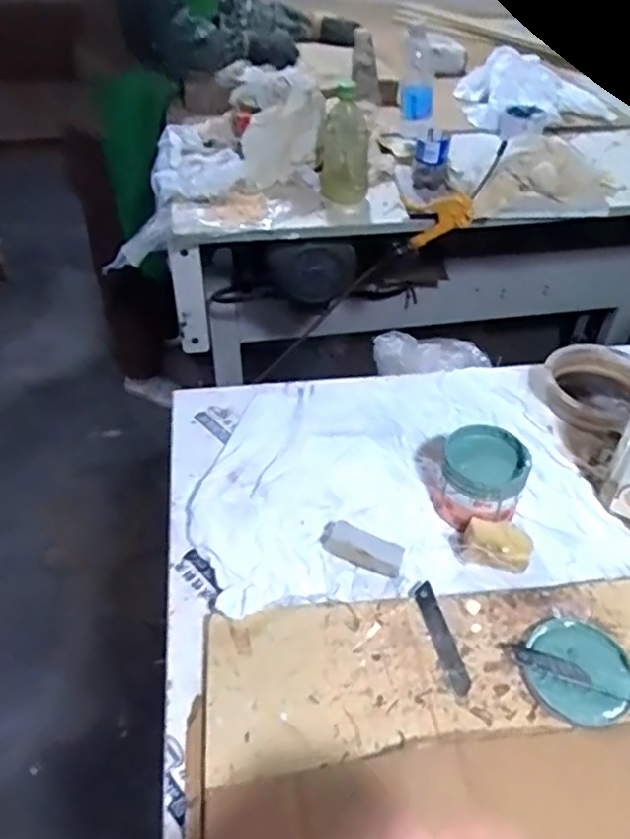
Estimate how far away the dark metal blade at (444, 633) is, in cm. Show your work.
Endpoints: (419, 584), (466, 696)
Physical size ≈ 9.9 cm
Size in pixels = √((466 − 419)² + (696 − 584)²) = 121 px
Focal length ≈ 650 px
Distance from the camera = focal length × physical size ÷ size in pixels = 650 × 9.9 ÷ 121 = 53.2 cm
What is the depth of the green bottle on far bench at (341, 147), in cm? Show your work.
Endpoints: (346, 82), (344, 212)
Physical size ≈ 21.8 cm
Size in pixels = √((346 − 344)² + (212 − 82)²) = 130 px
Distance from the camera = focal length × physical size ÷ size in pixels = 650 × 21.8 ÷ 130 = 109.0 cm
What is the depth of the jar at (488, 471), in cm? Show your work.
Endpoints: (462, 427), (462, 530)
Physical size ≈ 10.0 cm
Size in pixels = 530 − 427 = 103 px
Distance from the camera = focal length × physical size ÷ size in pixels = 650 × 10.0 ÷ 103 = 63.1 cm
